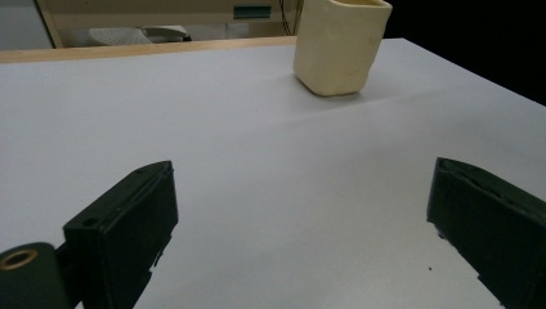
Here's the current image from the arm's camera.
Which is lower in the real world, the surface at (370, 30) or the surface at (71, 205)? surface at (71, 205)
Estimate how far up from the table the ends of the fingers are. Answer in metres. 0.094
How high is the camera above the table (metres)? 0.172
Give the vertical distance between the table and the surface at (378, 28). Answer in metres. 0.087
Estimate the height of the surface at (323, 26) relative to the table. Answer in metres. 0.085
